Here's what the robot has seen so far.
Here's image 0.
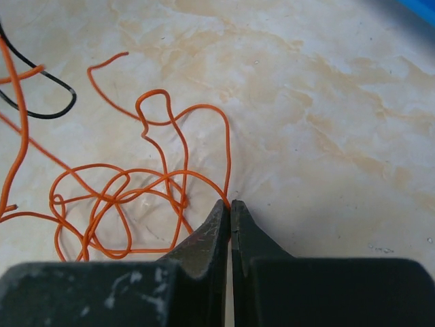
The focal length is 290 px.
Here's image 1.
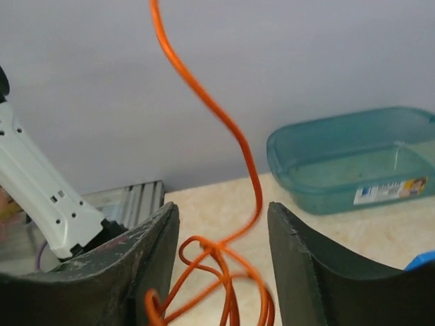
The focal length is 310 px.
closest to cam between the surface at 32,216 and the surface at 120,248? surface at 120,248
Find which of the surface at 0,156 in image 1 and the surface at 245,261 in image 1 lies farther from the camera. surface at 245,261 in image 1
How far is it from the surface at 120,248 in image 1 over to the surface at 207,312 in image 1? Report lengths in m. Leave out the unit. 0.404
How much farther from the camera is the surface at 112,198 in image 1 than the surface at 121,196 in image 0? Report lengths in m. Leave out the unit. 0.544
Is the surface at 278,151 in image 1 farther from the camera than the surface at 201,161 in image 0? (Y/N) Y
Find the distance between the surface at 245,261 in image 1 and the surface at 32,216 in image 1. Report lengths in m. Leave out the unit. 0.313
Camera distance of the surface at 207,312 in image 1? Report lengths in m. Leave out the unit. 0.443
